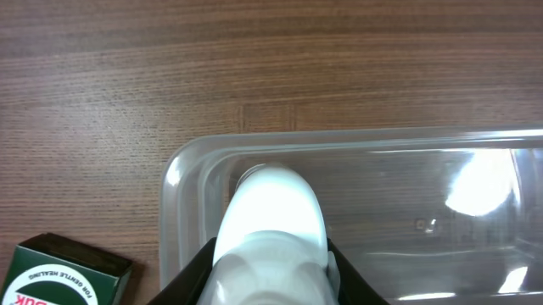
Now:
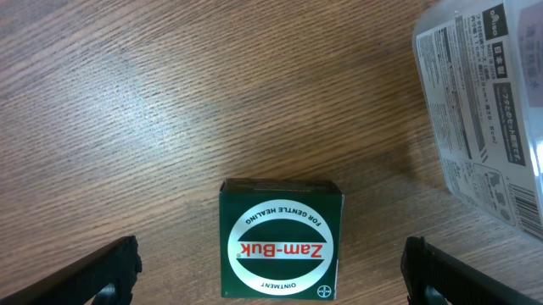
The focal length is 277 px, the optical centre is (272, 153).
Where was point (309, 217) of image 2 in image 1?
[83, 288]
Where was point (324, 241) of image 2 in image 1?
out of view
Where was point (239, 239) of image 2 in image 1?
[17, 290]
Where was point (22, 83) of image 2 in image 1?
out of view
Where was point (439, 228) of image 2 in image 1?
out of view
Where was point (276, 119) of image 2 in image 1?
[104, 198]
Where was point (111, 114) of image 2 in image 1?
out of view
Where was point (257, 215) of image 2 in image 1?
[40, 274]
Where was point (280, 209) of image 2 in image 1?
[61, 274]
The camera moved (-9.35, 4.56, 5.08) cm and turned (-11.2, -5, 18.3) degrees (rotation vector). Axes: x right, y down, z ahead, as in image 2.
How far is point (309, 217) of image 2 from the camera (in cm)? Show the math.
Same point in image 1: (83, 288)
Lens distortion: small
Corrected for the turn = (83, 288) rotated by (11.2, 5, -18.3) degrees = (167, 264)
Parallax in x = 167 - 309 = -142 px
Pixels from centre = 167 - 272 = -105 px
Depth = (focal length × move right - pixels from centre × move ahead) / parallax = (277 × (-9.35) - (-105) × 5.08) / (-142) = (-2589.95 - (-533.4)) / (-142) = -2056.55 / (-142) = 14.5 cm
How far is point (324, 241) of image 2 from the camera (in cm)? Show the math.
Same point in image 1: out of view, so can't triangulate
Estimated depth ≈ 14.4 cm
